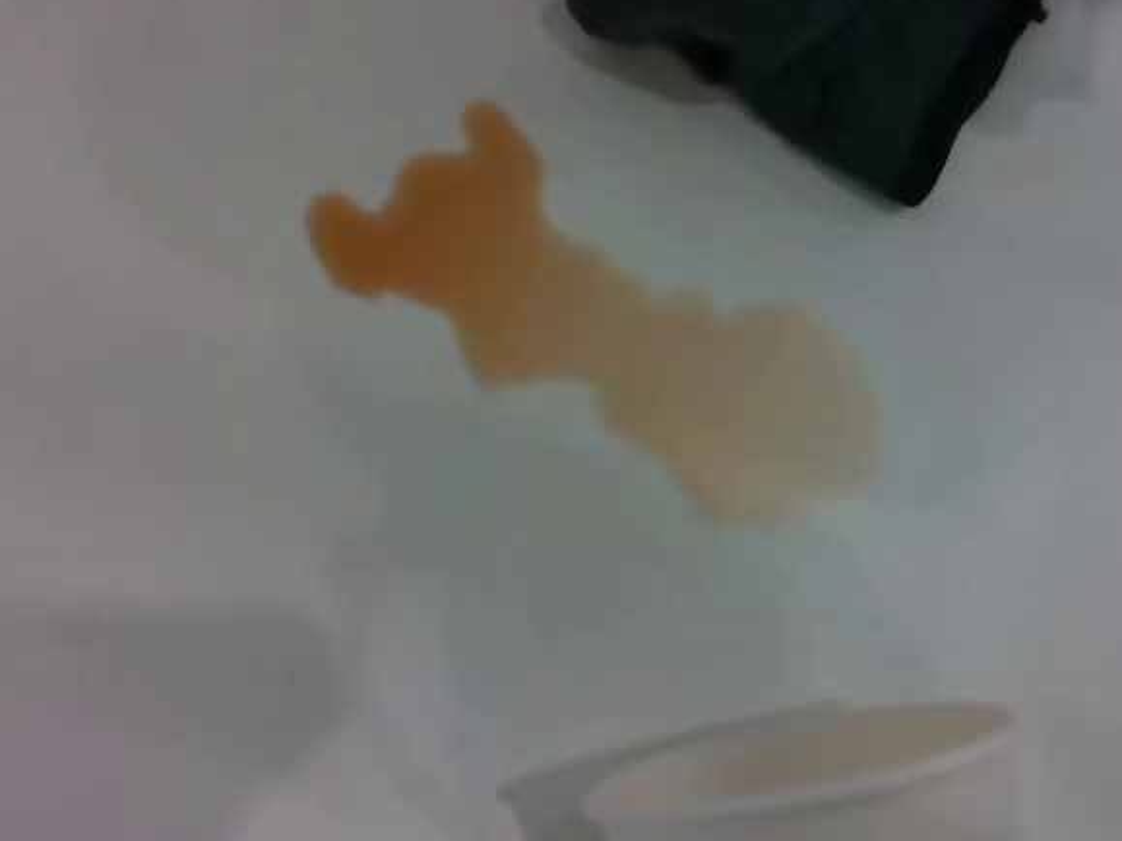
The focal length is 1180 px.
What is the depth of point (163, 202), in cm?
24.5
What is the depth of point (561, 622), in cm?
24.2
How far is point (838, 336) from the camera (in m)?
0.279
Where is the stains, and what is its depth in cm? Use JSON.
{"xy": [580, 349], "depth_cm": 26.0}
